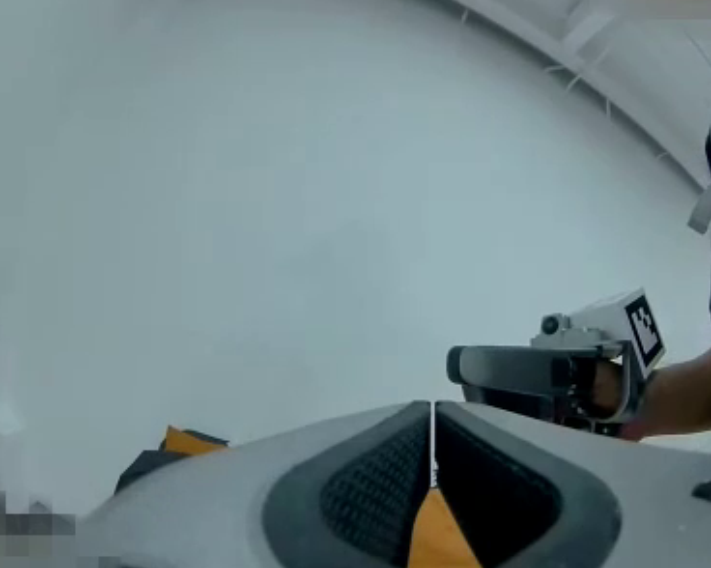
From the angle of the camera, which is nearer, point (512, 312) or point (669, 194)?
point (512, 312)

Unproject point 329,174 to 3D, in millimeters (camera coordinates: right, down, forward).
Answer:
(-99, -372, 979)

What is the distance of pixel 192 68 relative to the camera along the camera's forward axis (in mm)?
933

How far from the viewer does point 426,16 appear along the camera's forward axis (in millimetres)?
1118

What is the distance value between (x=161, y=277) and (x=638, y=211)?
2358 mm

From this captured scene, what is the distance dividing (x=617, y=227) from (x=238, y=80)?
195.8cm

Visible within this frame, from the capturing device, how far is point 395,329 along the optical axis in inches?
37.20

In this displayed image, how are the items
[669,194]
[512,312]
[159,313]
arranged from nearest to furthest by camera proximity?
[159,313]
[512,312]
[669,194]

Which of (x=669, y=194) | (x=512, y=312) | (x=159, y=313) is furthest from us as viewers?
(x=669, y=194)

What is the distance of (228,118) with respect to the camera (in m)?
0.945

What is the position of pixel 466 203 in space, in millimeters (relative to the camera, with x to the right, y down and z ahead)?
(423, -314, 1046)

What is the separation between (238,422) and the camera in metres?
0.837

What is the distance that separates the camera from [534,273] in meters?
1.061

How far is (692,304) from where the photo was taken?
1.239 meters

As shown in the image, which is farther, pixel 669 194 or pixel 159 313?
pixel 669 194

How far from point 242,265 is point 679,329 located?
8.241 feet

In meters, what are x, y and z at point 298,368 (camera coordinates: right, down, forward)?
(-0.174, 0.249, 0.880)

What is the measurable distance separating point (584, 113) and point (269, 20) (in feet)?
5.789

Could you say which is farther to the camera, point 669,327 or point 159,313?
point 669,327

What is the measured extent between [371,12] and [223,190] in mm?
1093

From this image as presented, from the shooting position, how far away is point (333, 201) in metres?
0.971

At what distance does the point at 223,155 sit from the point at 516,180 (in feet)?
3.819

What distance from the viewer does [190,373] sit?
2.735ft
